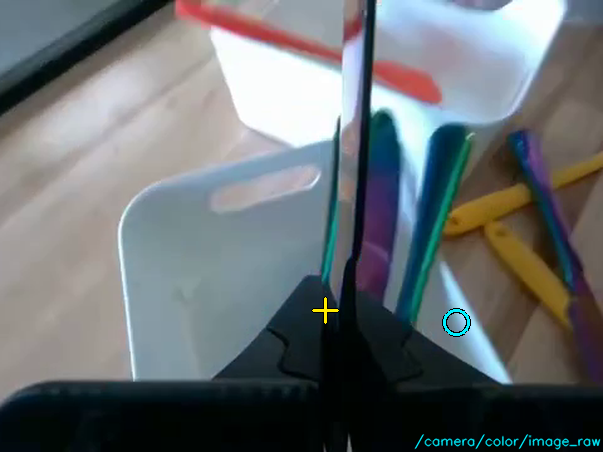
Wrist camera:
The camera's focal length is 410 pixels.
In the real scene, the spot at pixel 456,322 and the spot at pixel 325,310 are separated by 6.8 inches, point to point.
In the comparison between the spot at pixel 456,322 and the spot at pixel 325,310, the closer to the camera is the spot at pixel 325,310.
